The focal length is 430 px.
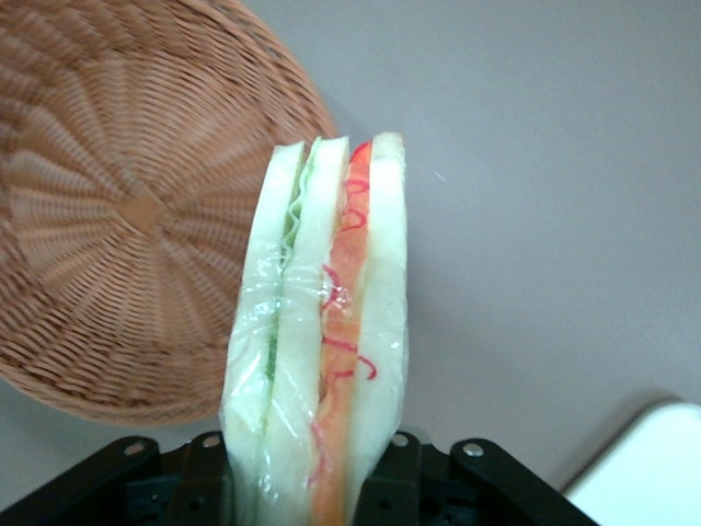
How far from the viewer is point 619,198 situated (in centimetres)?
30.3

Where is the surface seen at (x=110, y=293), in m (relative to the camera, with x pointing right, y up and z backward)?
(-0.185, -0.018, -0.320)

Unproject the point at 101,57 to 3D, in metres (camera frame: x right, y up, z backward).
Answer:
(-0.172, 0.144, -0.287)

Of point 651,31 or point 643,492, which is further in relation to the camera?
point 643,492

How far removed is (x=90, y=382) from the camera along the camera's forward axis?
0.305 m

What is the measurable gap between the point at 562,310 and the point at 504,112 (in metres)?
0.153

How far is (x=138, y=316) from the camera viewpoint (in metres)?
0.322

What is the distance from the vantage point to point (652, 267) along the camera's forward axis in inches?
12.26

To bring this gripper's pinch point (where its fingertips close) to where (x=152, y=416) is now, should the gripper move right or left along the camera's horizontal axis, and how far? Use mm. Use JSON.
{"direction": "left", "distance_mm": 127}

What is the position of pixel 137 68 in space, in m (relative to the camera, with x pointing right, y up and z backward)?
(-0.148, 0.138, -0.290)

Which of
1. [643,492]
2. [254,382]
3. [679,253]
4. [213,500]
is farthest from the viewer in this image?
[643,492]

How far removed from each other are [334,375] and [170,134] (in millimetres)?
251

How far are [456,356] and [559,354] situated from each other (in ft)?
0.260

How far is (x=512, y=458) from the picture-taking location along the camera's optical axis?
0.345 feet

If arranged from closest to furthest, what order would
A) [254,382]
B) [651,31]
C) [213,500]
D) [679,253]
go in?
1. [213,500]
2. [254,382]
3. [651,31]
4. [679,253]

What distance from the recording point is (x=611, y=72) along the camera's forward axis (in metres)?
0.288

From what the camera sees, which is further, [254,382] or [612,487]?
[612,487]

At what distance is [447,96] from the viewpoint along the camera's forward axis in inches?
11.64

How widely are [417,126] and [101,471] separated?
27.0 centimetres

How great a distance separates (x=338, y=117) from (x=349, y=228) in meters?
0.189

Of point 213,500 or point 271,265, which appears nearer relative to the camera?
point 213,500

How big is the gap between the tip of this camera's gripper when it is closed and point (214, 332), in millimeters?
184

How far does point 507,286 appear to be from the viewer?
31.9cm

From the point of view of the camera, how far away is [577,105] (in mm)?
293

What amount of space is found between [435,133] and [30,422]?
16.02 inches

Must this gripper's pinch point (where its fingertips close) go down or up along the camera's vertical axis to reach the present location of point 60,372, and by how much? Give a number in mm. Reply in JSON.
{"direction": "down", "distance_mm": 22}

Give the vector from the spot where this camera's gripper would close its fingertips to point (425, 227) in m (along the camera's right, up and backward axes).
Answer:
(0.065, 0.083, -0.150)
